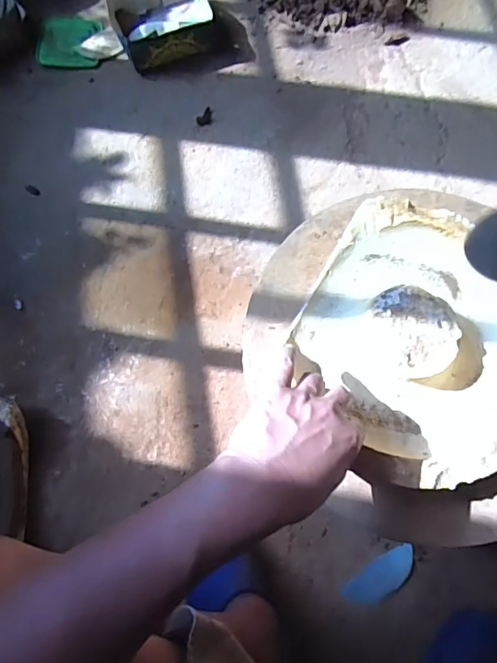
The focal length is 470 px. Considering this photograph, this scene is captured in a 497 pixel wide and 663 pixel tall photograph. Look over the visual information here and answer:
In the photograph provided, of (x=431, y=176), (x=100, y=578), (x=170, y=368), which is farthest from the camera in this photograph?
(x=431, y=176)

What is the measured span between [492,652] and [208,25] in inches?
46.77

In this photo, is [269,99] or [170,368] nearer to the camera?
[170,368]

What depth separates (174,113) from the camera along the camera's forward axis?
95.3 centimetres

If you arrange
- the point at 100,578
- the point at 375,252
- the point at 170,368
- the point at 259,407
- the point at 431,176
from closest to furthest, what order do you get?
the point at 100,578 → the point at 259,407 → the point at 375,252 → the point at 170,368 → the point at 431,176

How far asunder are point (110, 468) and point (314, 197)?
24.00 inches

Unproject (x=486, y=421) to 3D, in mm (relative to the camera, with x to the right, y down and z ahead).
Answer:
(232, 88, 458)

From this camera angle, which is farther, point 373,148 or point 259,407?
point 373,148

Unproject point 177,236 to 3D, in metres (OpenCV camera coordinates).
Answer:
(-0.130, -0.176, 0.866)

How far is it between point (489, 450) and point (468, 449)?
1.7 centimetres

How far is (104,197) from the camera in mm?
899

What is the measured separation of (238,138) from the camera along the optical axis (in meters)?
0.941

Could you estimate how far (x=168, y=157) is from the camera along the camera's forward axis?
926 millimetres

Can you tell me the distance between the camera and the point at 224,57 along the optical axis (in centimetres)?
99.6

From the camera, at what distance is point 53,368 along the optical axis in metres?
0.794

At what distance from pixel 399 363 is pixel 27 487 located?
0.589 metres

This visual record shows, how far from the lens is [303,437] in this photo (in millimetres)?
334

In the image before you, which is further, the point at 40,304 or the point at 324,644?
the point at 40,304

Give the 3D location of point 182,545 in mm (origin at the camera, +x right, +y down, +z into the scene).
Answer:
(-39, 126, 276)

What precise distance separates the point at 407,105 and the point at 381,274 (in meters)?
0.624

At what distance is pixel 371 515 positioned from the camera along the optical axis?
473mm

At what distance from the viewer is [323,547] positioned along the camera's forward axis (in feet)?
2.335

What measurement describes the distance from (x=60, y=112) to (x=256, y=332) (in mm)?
737
